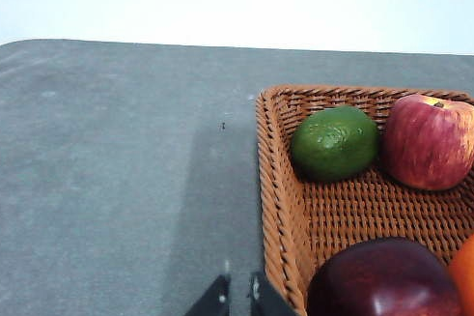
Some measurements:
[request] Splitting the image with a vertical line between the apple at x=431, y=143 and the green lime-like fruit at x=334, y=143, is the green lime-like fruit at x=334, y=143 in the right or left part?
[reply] Left.
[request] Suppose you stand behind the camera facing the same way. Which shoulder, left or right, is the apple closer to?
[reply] Right.
